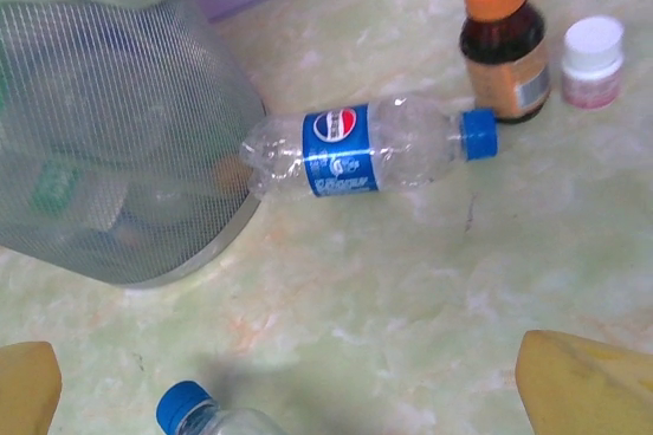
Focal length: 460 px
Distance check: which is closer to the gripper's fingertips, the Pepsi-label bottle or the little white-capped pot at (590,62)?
the Pepsi-label bottle
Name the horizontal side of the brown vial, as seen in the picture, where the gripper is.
left
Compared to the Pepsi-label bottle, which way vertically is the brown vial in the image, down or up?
up
